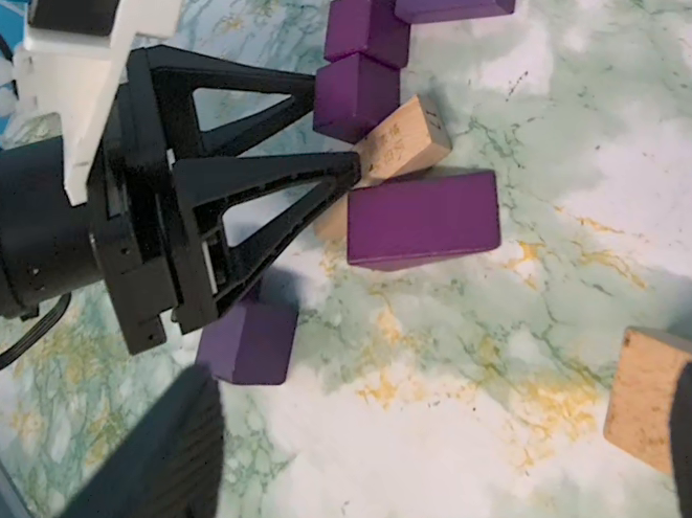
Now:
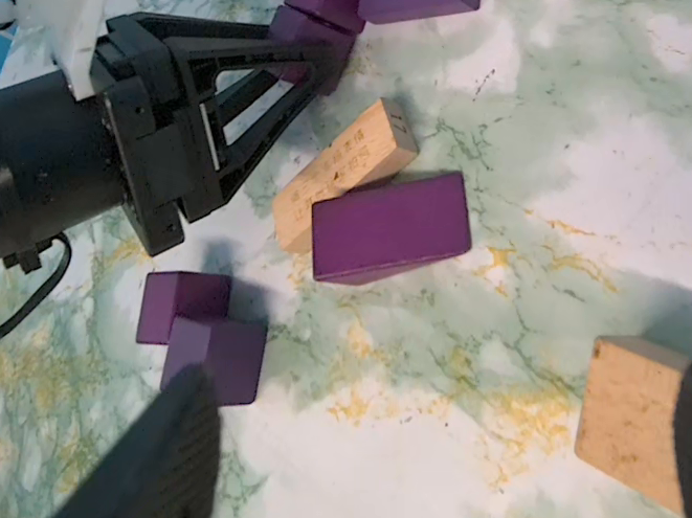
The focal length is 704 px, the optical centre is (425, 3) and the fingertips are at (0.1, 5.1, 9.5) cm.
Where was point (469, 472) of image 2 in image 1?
[496, 455]
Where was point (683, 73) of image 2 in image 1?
out of view
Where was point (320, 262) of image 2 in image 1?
[354, 247]
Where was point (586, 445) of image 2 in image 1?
[615, 428]
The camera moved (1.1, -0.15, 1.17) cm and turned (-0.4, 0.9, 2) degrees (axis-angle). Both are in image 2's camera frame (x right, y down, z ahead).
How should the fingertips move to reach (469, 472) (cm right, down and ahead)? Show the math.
Same point in image 1: (496, 455)
Lens distortion: small
Corrected for the turn = (496, 455) rotated by (0.4, -0.9, -2) degrees = (500, 445)
Disparity in x = 500 - 469 = 31 px
Pixels from centre = 500 - 425 = 75 px
Depth = (focal length * move right - pixels from centre * move ahead) / disparity = (704 * 1.1 - 75 * 1.17) / 31 = (774.4 - 87.75) / 31 = 686.65 / 31 = 22.1 cm
Right of the camera ≈ 1.4 cm
Down from the camera ≈ 13.8 cm
Offset = (right, down, depth) - fingertips = (1.4, 13.8, 22.1) - (0.1, 5.1, 9.5) = (1.3, 8.7, 12.6) cm
Would closing now pinch that exact spot? no
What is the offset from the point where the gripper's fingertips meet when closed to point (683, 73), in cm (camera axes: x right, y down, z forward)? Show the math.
Same point in image 1: out of view, so can't triangulate
Depth by eye ≈ 23.0 cm
Right of the camera = (x - centre x) * depth / focal length = (683 - 425) * 23.0 / 704 = 8.4 cm
Down from the camera = (y - centre y) * depth / focal length = (73 - 3) * 23.0 / 704 = 2.3 cm
Offset = (right, down, depth) - fingertips = (8.4, 2.3, 23.0) - (0.1, 5.1, 9.5) = (8.3, -2.8, 13.5) cm
Would closing now pinch that exact spot? no
